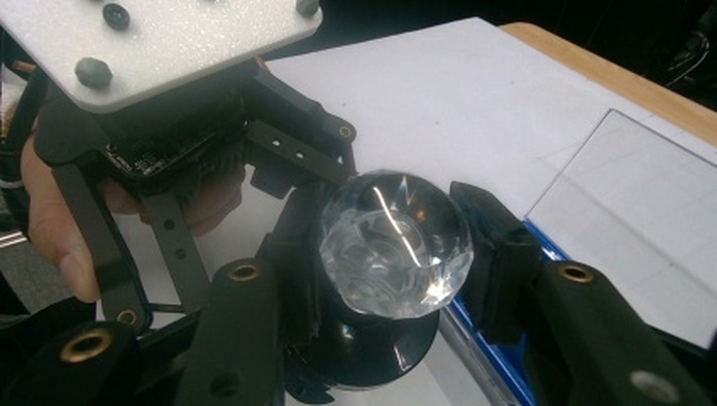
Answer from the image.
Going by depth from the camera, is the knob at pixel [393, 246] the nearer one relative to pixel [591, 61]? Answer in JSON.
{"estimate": true}
